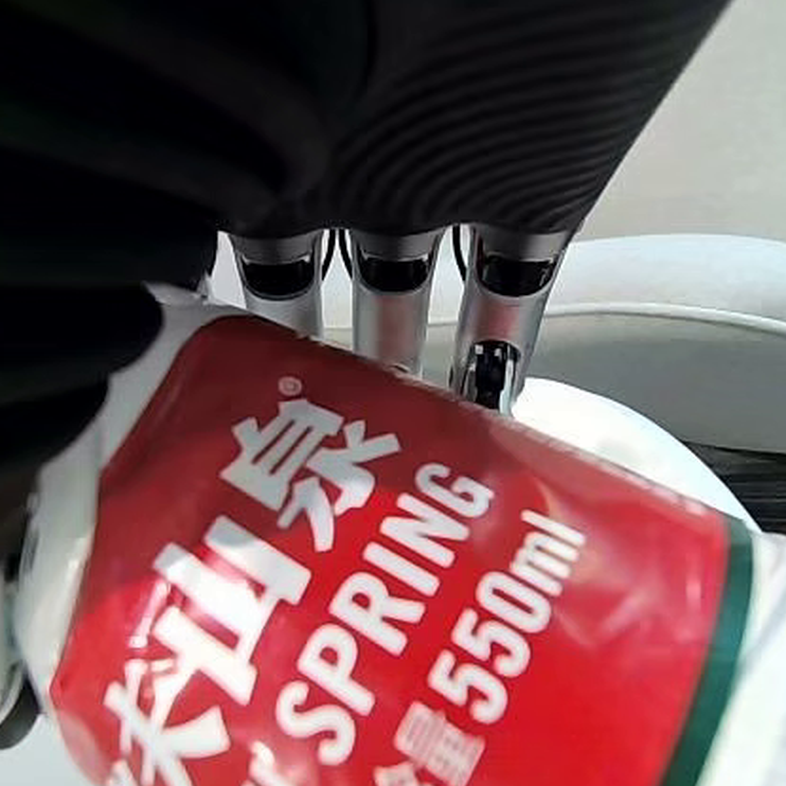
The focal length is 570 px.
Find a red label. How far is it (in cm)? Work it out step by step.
Pixel: (381, 624)
Opposite edges: (96, 543), (672, 756)
Apparent size = sqrt((672 - 96)^2 + (756 - 543)^2) = 614 px
Real size ≈ 7.0 cm
Depth = focal length * real size / apparent size = 570 * 7.0 / 614 = 6.5 cm
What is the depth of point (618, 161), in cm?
7.2
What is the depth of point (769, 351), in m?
0.35
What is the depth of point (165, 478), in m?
0.08
